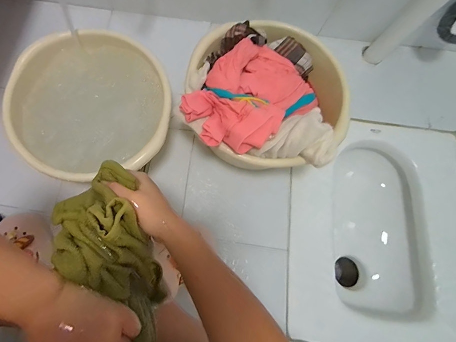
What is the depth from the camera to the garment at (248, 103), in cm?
57.5
